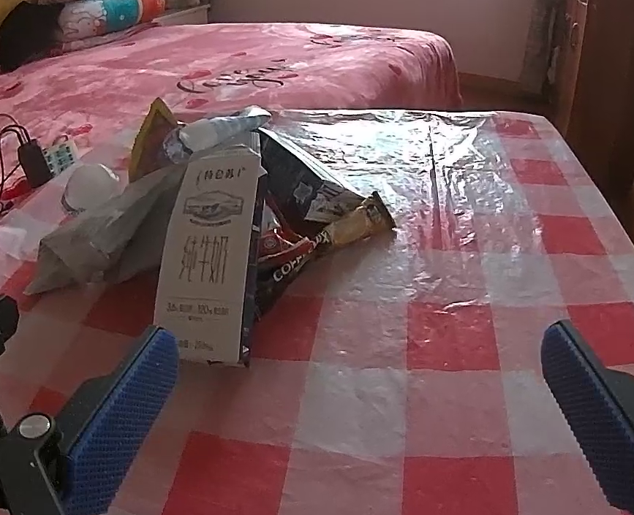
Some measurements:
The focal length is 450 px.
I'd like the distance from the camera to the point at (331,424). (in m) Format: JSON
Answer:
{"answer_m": 0.220}
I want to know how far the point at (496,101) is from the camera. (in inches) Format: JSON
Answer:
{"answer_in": 87.5}
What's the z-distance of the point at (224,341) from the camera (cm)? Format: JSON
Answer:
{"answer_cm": 23.3}
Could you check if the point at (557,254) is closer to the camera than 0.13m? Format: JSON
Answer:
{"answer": false}
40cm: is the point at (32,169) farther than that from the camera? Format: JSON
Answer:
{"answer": true}
